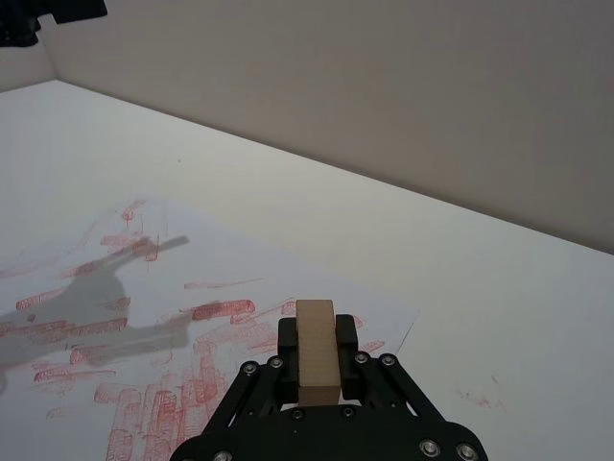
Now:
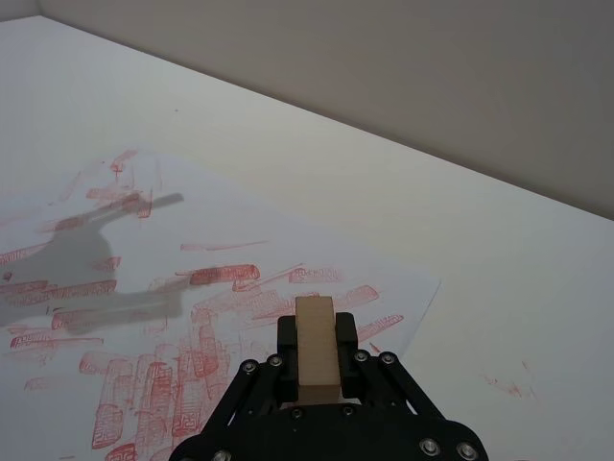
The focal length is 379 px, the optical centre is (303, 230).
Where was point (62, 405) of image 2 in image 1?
[80, 431]
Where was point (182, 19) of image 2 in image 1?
[184, 79]
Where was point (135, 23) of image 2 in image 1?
[142, 83]
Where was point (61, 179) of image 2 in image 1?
[77, 228]
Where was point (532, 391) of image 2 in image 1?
[502, 405]
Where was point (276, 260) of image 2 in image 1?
[270, 295]
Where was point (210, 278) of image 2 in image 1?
[210, 313]
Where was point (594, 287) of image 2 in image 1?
[560, 308]
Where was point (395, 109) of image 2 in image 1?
[377, 152]
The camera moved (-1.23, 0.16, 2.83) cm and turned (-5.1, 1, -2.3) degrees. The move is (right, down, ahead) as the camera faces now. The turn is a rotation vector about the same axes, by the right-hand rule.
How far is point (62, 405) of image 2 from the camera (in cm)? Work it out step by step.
Same point in image 1: (80, 431)
Lens distortion: small
Without the rotation = (80, 431) rotated by (5.1, -1, 2.3) degrees = (73, 383)
Parallax in y = 383 - 405 = -22 px
Pixels from centre = 383 - 230 = 153 px
Depth = (focal length * move down - pixels from centre * move ahead) / parallax = (379 * 0.16 - 153 * 2.83) / (-22) = (60.64 - 432.99) / (-22) = -372.35 / (-22) = 16.9 cm
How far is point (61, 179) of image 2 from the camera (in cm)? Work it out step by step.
Same point in image 1: (77, 228)
Lens distortion: small
Without the rotation = (77, 228) rotated by (5.1, -1, 2.3) degrees = (68, 185)
Parallax in x = 68 - 61 = 7 px, too small to triangulate
Estimated depth: about 29.3 cm
